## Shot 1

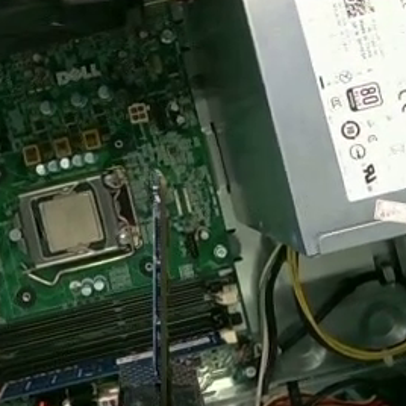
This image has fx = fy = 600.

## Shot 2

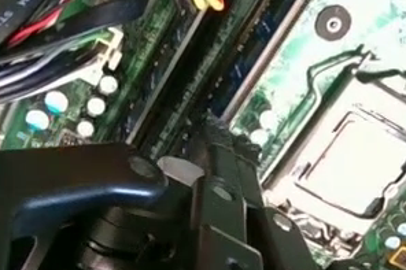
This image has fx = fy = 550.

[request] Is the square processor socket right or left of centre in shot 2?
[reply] Right
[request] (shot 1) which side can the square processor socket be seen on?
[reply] Left
